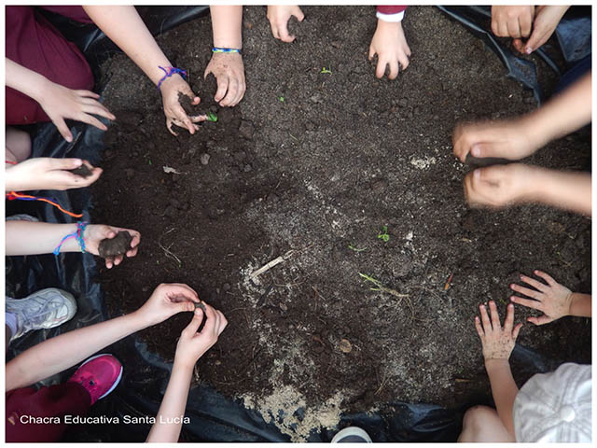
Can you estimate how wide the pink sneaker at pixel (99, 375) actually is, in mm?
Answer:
84 millimetres
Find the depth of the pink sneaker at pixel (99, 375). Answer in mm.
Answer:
1028 millimetres
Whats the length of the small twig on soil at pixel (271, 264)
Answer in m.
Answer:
0.103 metres
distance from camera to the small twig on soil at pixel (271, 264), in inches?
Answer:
39.8 inches
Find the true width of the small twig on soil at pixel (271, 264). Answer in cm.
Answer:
1.3 centimetres
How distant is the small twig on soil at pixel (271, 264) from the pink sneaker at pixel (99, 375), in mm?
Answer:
424 millimetres
